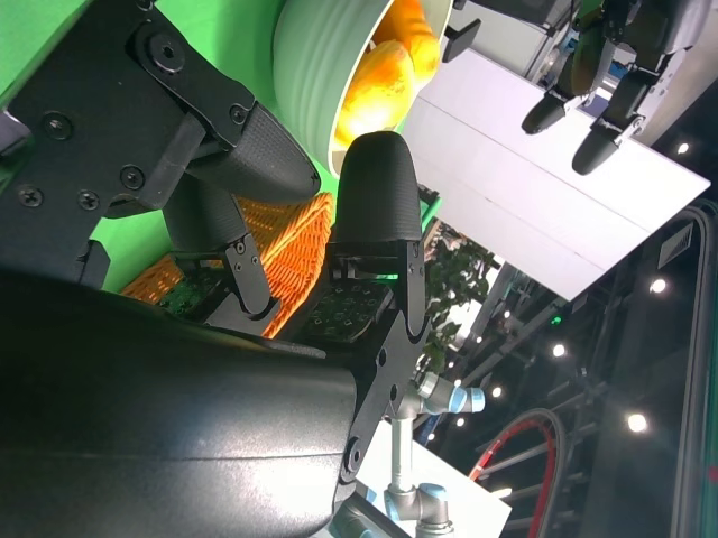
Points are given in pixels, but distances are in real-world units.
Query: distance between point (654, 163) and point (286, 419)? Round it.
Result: That's roughly 8 feet.
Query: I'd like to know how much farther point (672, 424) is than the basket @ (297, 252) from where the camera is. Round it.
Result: 8 feet farther.
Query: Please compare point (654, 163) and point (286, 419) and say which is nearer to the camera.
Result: Point (286, 419) sits closer.
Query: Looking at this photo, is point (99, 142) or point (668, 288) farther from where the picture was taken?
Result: Point (668, 288), it's more distant.
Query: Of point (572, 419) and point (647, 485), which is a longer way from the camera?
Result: Point (572, 419) is the farther one.
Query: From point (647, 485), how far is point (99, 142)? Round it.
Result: Close to 12 feet.
